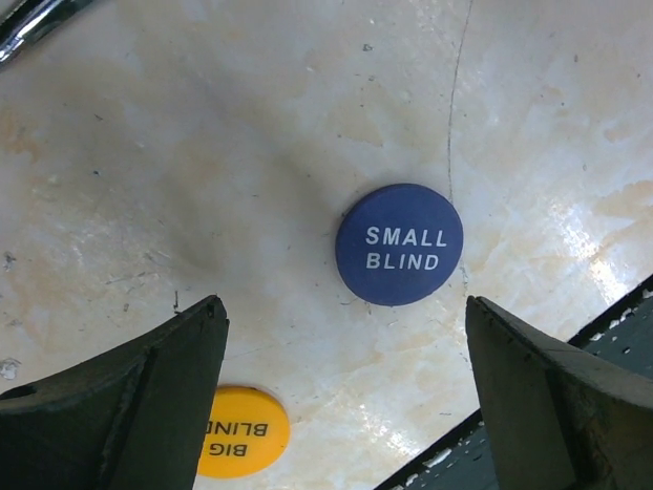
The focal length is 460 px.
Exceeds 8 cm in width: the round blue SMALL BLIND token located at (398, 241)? no
